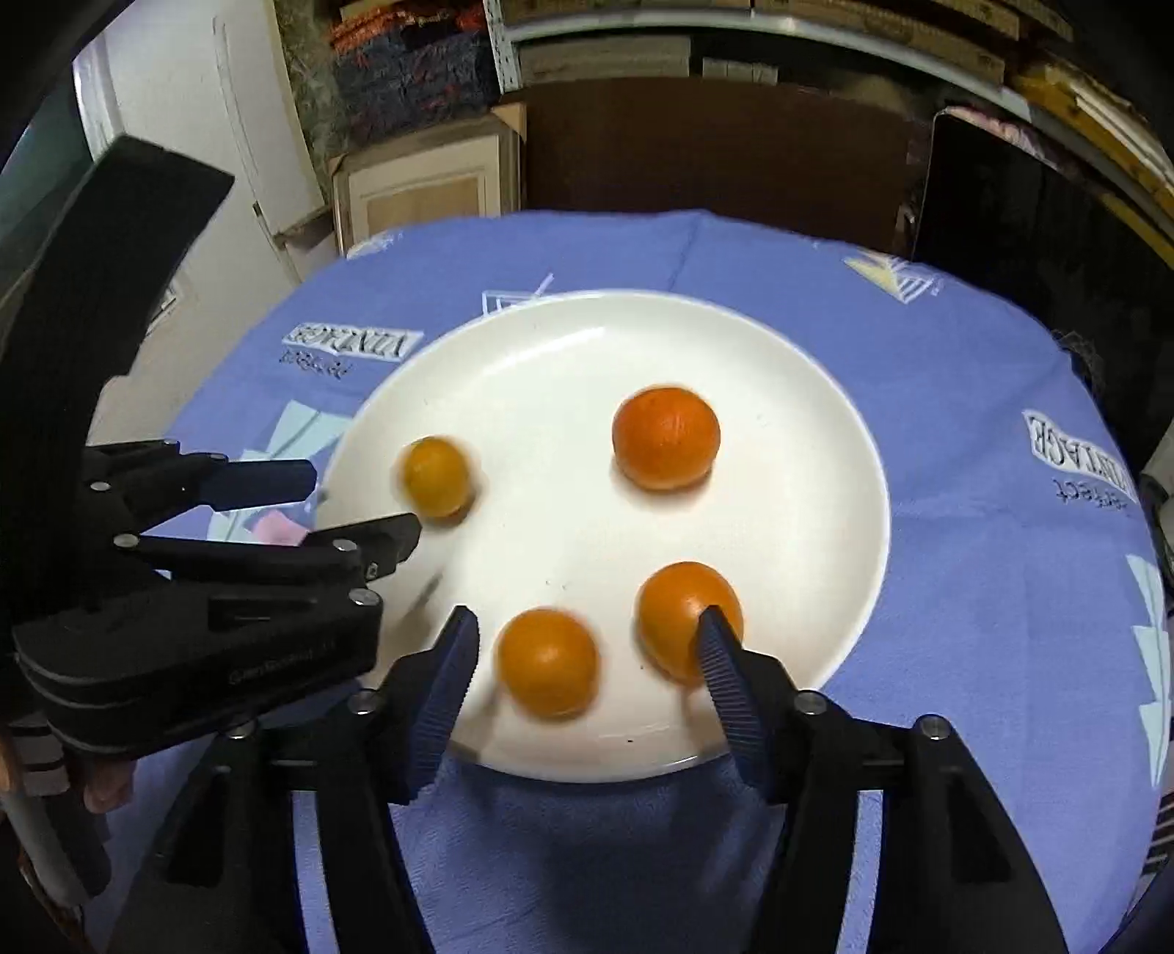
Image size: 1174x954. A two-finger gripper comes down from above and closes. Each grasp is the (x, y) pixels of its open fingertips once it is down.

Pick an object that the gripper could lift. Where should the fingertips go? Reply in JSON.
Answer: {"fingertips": [[588, 457], [739, 462]]}

